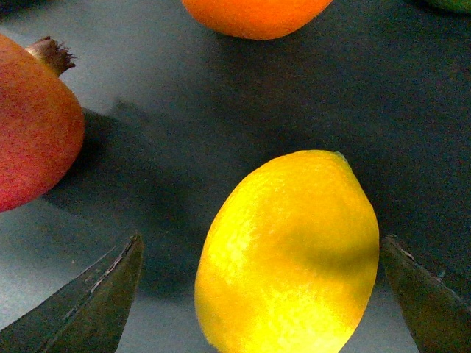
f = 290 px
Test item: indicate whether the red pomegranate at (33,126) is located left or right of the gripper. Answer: Left.
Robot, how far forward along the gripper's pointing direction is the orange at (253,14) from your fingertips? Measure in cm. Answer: About 5.1 centimeters.
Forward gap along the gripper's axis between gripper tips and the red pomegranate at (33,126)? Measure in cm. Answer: About 1.4 centimeters.
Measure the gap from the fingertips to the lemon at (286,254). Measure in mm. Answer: About 21 millimeters.
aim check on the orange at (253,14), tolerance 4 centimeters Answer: No.
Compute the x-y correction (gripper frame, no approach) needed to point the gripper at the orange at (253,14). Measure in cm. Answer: Left by 0.1 centimeters, up by 6.9 centimeters.
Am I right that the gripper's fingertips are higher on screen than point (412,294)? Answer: Yes.
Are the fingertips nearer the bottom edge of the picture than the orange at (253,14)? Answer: Yes.
